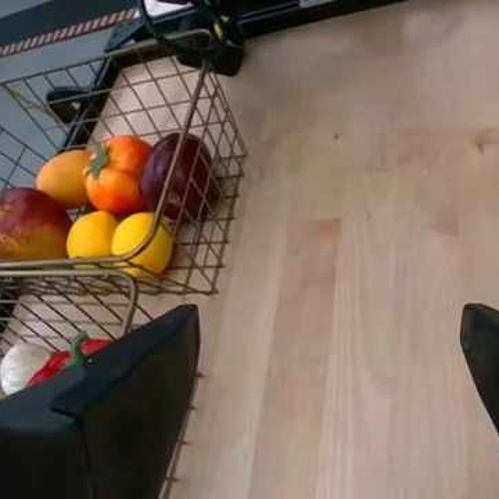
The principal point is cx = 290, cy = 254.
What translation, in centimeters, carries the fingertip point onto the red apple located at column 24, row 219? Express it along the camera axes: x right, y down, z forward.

(-25.8, -5.0, 30.5)

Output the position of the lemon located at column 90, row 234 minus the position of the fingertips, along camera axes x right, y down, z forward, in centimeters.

(-19.5, -3.6, 30.5)

